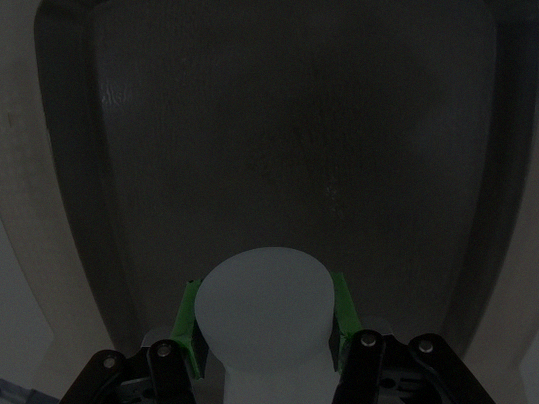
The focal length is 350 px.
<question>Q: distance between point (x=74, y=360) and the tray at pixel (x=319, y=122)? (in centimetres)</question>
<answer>approximately 36.7 centimeters</answer>
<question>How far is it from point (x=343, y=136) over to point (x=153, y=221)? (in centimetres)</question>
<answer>approximately 13.4 centimeters</answer>
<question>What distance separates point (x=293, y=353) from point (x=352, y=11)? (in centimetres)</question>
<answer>approximately 16.1 centimeters</answer>
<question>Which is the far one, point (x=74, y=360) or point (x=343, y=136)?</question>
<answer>point (x=74, y=360)</answer>
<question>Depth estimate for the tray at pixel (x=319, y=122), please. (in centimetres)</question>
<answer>approximately 18.7 centimeters</answer>
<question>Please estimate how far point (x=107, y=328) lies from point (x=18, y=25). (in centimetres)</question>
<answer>approximately 24.3 centimeters</answer>
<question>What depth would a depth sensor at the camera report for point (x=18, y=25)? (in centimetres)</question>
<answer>approximately 18.2 centimeters</answer>
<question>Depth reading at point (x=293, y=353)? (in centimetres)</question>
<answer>approximately 11.0 centimeters</answer>
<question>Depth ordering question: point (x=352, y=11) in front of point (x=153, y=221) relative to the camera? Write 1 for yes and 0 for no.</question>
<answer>1</answer>
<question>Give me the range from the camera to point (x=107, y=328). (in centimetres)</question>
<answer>approximately 24.8 centimeters</answer>
